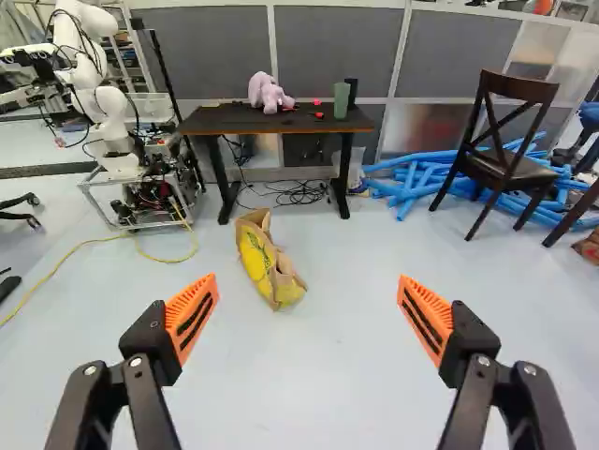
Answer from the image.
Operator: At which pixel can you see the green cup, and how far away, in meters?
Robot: 341,100, 1.26 m
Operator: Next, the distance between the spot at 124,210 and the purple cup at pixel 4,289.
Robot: I'd need a view that shows the purple cup, and this one doesn't.
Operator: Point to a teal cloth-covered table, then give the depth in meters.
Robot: I don't see any teal cloth-covered table in this image.
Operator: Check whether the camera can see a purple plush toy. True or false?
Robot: True
